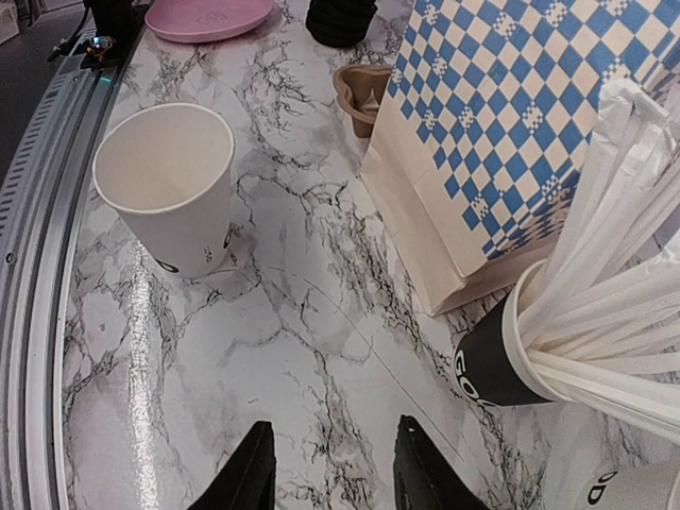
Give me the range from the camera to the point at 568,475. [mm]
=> 228
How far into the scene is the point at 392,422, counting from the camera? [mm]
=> 241
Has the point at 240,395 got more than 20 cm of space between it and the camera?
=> yep
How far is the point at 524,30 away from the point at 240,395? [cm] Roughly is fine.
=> 28
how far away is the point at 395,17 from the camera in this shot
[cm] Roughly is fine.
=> 55
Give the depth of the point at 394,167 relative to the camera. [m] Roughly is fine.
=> 0.28
